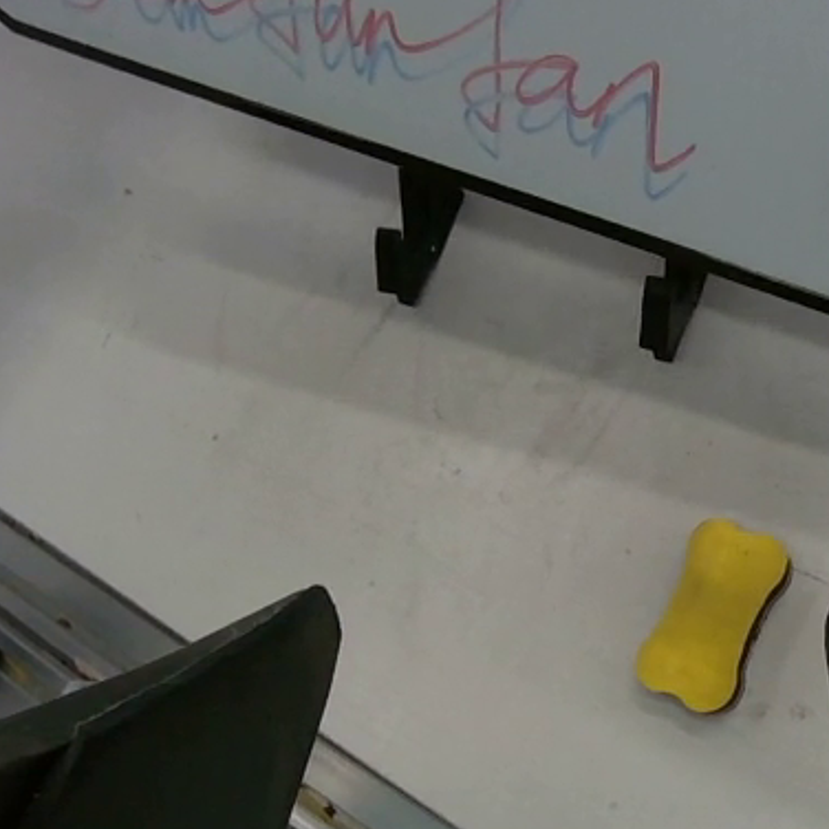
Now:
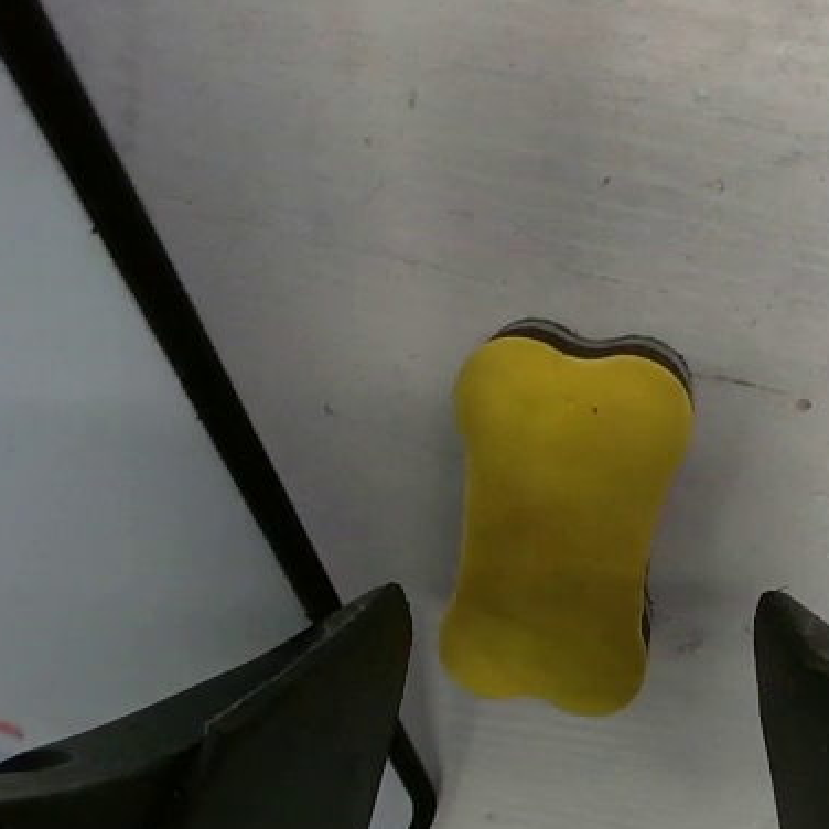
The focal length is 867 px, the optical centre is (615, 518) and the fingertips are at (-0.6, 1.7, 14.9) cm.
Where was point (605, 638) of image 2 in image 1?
[720, 665]
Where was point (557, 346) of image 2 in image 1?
[737, 526]
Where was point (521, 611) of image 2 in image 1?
[682, 641]
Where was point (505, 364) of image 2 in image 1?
[714, 525]
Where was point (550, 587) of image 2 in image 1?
[700, 631]
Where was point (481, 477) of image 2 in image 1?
[687, 573]
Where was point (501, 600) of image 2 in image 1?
[674, 634]
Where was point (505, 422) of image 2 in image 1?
[707, 549]
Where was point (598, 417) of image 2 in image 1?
[746, 556]
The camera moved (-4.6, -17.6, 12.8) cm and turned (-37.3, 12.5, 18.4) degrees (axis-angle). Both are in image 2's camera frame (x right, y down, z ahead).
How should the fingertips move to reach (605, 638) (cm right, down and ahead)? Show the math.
Match in image 1: (720, 665)
Lens distortion: small
Without the rotation = (720, 665) rotated by (37.3, -12.5, -18.4) degrees = (472, 58)
Disparity in y = 58 - 638 = -580 px
Pixels from centre = 58 - 518 = -460 px
Depth = (focal length × move down - pixels from centre × move ahead) / disparity = (867 × (-17.6) - (-460) × 12.8) / (-580) = (-15259.2 - (-5888)) / (-580) = -9371.2 / (-580) = 16.2 cm
Right of the camera = (x - centre x) × depth / focal length = (605 - 615) × 16.2 / 867 = -0.2 cm
Down from the camera = (y - centre y) × depth / focal length = (638 - 518) × 16.2 / 867 = 2.2 cm
From the fingertips = (right, down, depth) - fingertips = (-0.2, 2.2, 16.2) - (-0.6, 1.7, 14.9) = (0.4, 0.5, 1.3) cm
Is that point where the fingertips would close? maybe
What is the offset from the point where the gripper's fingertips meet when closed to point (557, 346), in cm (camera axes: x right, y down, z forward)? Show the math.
Match in image 1: (737, 526)
Lens distortion: small
Without the rotation = (737, 526) rotated by (37.3, -12.5, -18.4) degrees = (435, -137)
Disparity in y = -137 - 346 = -483 px
Pixels from centre = -137 - 518 = -655 px
Depth = (focal length × move down - pixels from centre × move ahead) / disparity = (867 × (-17.6) - (-655) × 12.8) / (-483) = (-15259.2 - (-8384)) / (-483) = -6875.2 / (-483) = 14.2 cm
Right of the camera = (x - centre x) × depth / focal length = (557 - 615) × 14.2 / 867 = -0.9 cm
Down from the camera = (y - centre y) × depth / focal length = (346 - 518) × 14.2 / 867 = -2.8 cm
From the fingertips = (right, down, depth) - fingertips = (-0.9, -2.8, 14.2) - (-0.6, 1.7, 14.9) = (-0.3, -4.5, -0.7) cm
Is that point where the fingertips would close? no
